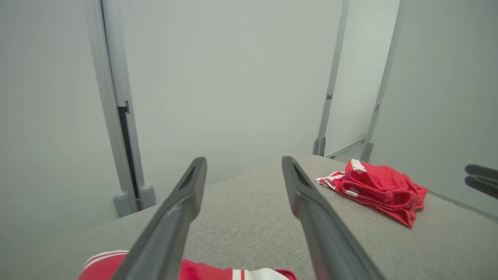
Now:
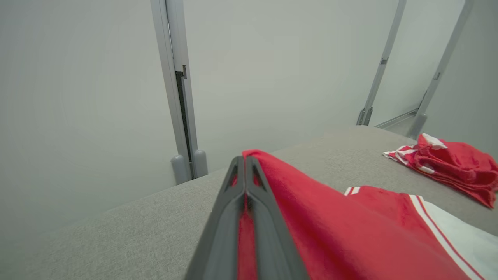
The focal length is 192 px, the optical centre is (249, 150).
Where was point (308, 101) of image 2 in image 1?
[262, 133]
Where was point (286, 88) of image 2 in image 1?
[237, 121]
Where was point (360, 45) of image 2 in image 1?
[305, 83]
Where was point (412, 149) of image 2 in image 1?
[342, 174]
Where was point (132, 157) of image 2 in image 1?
[66, 196]
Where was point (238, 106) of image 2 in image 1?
[188, 140]
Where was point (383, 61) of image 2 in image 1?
[328, 96]
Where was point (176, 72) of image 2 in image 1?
[119, 108]
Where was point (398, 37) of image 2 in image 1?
[339, 76]
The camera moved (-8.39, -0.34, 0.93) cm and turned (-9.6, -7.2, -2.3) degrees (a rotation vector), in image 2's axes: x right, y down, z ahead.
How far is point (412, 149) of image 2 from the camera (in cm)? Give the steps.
Match in image 1: (342, 174)
Lens distortion: too large to triangulate
Estimated depth ≈ 38.6 cm
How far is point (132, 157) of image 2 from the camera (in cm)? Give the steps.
Match in image 1: (66, 196)
Lens distortion: too large to triangulate
Estimated depth ≈ 53.5 cm
